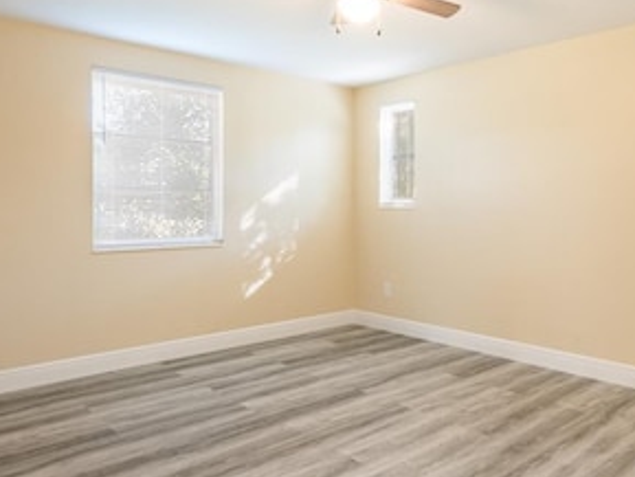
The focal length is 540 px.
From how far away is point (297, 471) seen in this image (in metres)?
2.71

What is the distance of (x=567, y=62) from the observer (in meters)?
3.64

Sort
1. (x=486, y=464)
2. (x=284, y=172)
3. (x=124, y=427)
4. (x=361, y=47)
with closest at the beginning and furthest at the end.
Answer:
(x=486, y=464) < (x=124, y=427) < (x=361, y=47) < (x=284, y=172)

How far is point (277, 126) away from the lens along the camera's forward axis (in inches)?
208

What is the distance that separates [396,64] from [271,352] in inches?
106

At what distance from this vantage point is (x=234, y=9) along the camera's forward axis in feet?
11.7

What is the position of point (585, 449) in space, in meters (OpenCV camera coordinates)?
(1.36, 1.08, 2.56)

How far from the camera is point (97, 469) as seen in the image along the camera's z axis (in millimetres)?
2972

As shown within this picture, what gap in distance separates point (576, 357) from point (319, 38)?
9.88 feet

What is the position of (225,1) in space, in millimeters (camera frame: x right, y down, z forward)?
(-494, -1427, 3432)

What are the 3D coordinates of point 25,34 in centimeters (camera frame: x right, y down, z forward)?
(-186, -140, 424)

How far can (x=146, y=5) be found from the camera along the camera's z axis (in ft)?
12.0

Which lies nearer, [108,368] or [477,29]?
[477,29]

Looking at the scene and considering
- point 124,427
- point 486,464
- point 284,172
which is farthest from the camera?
point 284,172

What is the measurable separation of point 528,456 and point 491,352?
1.86 m

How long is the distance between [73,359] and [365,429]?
239 centimetres

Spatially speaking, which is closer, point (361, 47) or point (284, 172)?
point (361, 47)

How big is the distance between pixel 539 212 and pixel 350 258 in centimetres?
235

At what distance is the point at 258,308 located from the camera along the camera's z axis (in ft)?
17.4

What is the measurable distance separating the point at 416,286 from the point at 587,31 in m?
2.72

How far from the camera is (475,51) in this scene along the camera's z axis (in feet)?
13.6

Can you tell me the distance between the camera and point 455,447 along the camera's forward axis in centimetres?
276
